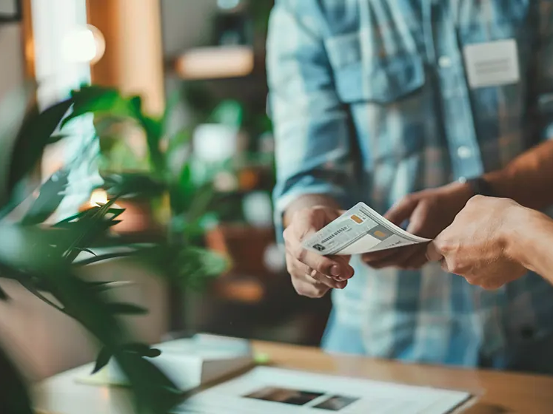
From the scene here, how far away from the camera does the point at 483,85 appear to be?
112cm

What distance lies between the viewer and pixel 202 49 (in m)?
2.32

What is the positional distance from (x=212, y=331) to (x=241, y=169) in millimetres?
536

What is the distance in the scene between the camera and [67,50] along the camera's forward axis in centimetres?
212

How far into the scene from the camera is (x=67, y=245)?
70 centimetres

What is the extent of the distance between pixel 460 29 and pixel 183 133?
42.1 inches

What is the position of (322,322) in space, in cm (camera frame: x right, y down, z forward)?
(12, 30, 181)

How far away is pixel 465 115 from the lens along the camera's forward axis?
1139mm

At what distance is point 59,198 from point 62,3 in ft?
5.13

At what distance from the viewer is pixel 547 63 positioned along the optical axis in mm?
1097

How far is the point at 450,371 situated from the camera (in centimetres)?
106

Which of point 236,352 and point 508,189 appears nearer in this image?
point 508,189

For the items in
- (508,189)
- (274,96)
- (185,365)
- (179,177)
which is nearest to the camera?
(508,189)

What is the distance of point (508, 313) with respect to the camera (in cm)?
118

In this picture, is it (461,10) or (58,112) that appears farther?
(461,10)

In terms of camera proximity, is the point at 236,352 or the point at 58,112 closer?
the point at 58,112

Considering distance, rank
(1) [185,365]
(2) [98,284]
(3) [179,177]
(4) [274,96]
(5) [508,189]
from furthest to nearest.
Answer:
1. (3) [179,177]
2. (4) [274,96]
3. (1) [185,365]
4. (5) [508,189]
5. (2) [98,284]

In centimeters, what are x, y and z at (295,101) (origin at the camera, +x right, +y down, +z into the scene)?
(3, -18, 117)

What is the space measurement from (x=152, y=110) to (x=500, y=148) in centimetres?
144

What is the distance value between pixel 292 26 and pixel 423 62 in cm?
23

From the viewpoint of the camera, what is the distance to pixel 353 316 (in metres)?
1.26

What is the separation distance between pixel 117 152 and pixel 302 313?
2.38 ft

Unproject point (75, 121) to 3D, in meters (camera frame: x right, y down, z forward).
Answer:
(-0.32, -0.14, 1.12)
